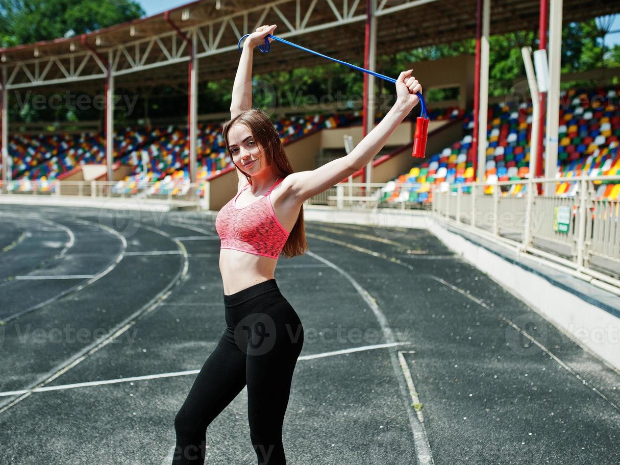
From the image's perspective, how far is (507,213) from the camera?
34.9 feet

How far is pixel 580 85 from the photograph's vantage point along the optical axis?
49.5 metres

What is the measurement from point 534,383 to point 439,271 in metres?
5.78

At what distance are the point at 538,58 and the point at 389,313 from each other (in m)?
7.51

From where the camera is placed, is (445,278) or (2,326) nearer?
(2,326)

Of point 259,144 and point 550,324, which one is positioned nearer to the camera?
point 259,144

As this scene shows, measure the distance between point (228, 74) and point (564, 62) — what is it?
34882 millimetres

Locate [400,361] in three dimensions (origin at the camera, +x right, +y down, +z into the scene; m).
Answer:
(0.81, 1.15, 5.13)

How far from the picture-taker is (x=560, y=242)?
7638 millimetres

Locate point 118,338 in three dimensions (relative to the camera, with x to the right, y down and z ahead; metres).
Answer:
(-1.96, 1.08, 5.75)

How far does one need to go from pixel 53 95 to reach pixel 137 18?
15495 millimetres

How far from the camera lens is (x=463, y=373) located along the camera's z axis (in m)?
4.78

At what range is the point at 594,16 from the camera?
2533cm

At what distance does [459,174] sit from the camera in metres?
24.7

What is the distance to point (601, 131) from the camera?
23.5 metres

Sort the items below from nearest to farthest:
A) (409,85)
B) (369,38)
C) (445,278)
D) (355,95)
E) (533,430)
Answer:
(409,85) → (533,430) → (445,278) → (369,38) → (355,95)

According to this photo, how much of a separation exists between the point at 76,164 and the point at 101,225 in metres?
26.3

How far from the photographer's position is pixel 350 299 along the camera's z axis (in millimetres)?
7783

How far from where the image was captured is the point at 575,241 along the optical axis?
6.81m

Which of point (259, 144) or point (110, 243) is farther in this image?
point (110, 243)

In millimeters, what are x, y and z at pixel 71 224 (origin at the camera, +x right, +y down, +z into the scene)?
(-8664, -295, 20379)

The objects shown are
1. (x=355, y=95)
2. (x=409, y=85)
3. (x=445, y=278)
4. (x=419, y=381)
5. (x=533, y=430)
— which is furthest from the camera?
(x=355, y=95)

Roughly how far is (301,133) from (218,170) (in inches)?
217
